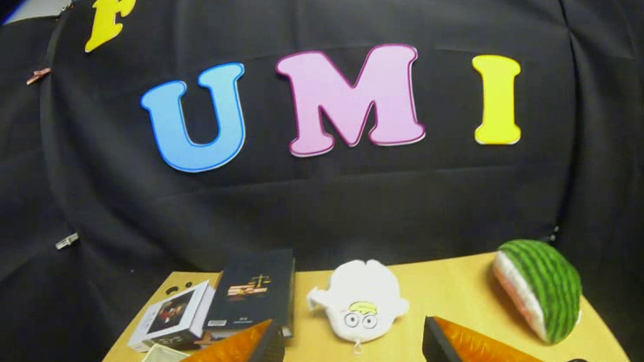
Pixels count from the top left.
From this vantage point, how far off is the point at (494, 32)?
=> 0.611 meters.
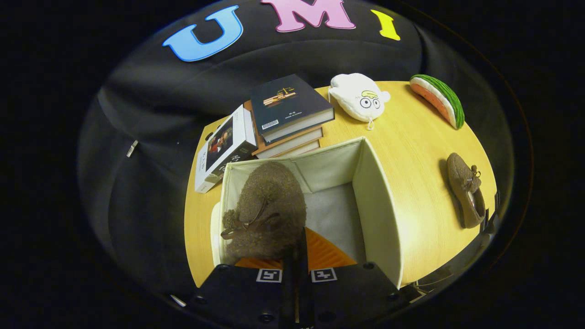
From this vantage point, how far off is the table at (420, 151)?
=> 0.303 meters.
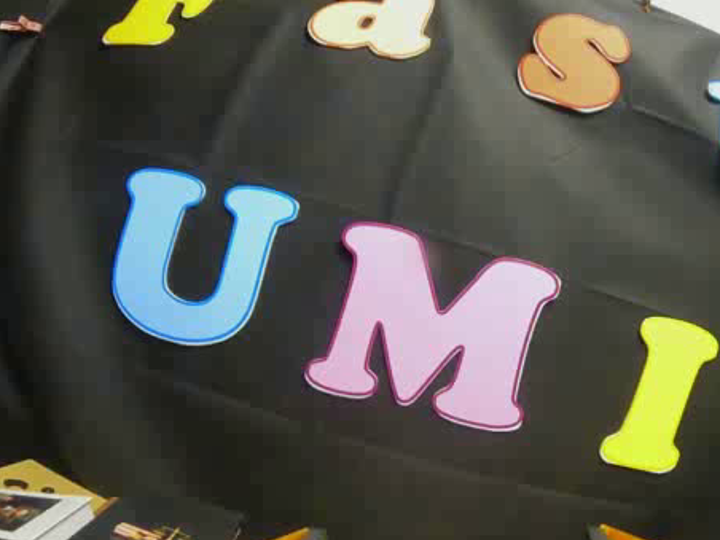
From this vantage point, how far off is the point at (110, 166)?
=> 0.896 meters.
